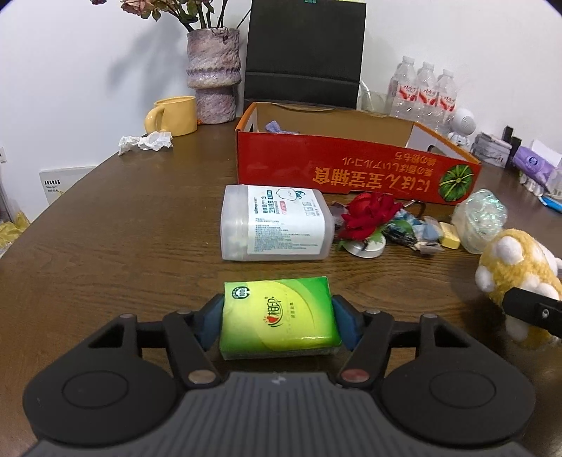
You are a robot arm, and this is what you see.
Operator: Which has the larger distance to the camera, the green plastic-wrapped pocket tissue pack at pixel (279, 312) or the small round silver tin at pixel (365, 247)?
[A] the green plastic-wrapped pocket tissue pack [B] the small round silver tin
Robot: B
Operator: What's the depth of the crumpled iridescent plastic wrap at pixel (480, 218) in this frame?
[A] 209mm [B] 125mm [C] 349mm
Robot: A
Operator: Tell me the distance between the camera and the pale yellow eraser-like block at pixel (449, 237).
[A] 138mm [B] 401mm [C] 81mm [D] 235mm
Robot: D
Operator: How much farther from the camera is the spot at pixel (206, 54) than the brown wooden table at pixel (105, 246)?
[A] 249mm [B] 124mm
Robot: A
